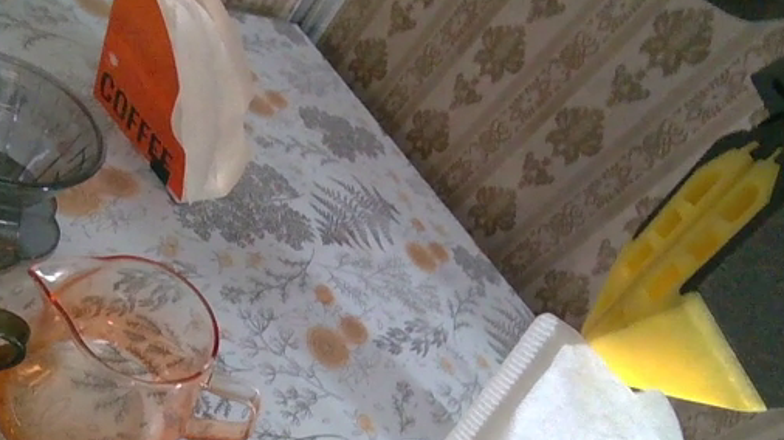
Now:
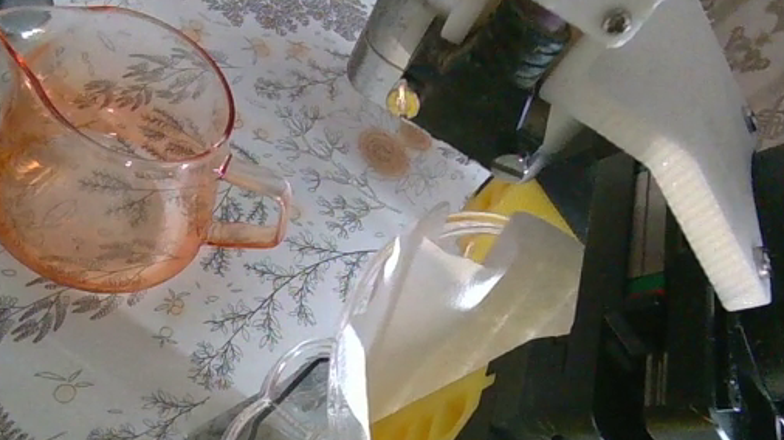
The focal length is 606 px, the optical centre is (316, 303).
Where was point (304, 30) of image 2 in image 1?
[260, 242]
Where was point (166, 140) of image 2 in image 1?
[147, 342]
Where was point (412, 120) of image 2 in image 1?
moved
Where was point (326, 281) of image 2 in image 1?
out of view
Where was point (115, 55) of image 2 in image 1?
[119, 284]
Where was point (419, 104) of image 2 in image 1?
moved
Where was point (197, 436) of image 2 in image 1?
out of view
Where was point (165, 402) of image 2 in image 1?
out of view
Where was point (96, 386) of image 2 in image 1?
out of view
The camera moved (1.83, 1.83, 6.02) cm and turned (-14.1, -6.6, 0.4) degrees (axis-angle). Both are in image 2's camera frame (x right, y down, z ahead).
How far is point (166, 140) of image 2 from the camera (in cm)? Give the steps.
Match in image 1: (147, 342)
Lens distortion: small
Without the rotation = (147, 342) rotated by (14.1, 6.6, -0.4) degrees = (218, 193)
Shift in y = 193 - 140 = 53 px
Pixels from centre = 193 - 303 = -110 px
Depth = (focal length × move down - pixels from centre × move ahead) / shift = (606 × 1.83 - (-110) × 6.02) / 53 = (1108.98 - (-662.2)) / 53 = 1771.18 / 53 = 33.4 cm
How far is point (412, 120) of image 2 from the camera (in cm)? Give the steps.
Match in image 1: it moved, so can't triangulate
Depth by eye ≈ 10.1 cm
